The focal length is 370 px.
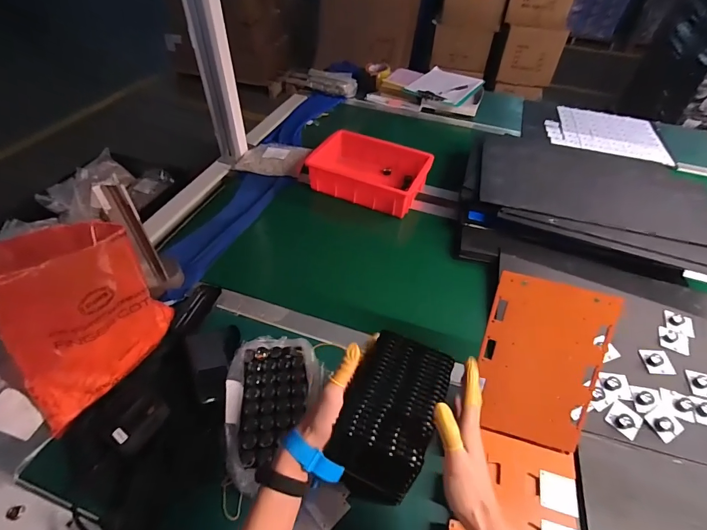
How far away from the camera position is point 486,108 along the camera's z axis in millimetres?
2253

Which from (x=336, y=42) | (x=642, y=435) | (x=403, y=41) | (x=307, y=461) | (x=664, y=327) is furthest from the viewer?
(x=403, y=41)

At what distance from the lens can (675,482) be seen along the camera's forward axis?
0.521 metres

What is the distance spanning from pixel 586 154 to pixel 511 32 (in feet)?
5.382

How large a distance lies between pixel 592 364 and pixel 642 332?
27.2 centimetres

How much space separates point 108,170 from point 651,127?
1836 millimetres

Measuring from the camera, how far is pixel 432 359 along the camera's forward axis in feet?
1.553

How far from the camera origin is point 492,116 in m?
2.164

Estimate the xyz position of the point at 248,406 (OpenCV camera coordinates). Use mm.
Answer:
(-159, 214, 576)

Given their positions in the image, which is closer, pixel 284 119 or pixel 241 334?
pixel 241 334

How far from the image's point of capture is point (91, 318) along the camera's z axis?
0.522 m

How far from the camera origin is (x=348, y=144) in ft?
3.399

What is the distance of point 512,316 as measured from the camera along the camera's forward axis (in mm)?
526

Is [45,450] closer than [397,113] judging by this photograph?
Yes

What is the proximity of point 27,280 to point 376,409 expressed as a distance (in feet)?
1.447

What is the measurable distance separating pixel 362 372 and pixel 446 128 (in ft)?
3.848

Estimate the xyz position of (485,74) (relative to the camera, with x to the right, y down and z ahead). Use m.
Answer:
(0.835, -1.207, 2.294)

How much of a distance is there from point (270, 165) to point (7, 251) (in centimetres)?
60.4

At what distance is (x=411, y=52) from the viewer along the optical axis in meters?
2.493

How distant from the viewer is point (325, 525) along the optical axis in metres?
0.496

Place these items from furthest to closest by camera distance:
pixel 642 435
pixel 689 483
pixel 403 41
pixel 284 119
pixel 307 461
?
pixel 403 41 > pixel 284 119 > pixel 642 435 > pixel 689 483 > pixel 307 461

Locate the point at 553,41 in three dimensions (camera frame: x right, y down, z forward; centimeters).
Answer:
(114.6, -128.3, 206.0)

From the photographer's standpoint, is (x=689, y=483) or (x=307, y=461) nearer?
(x=307, y=461)
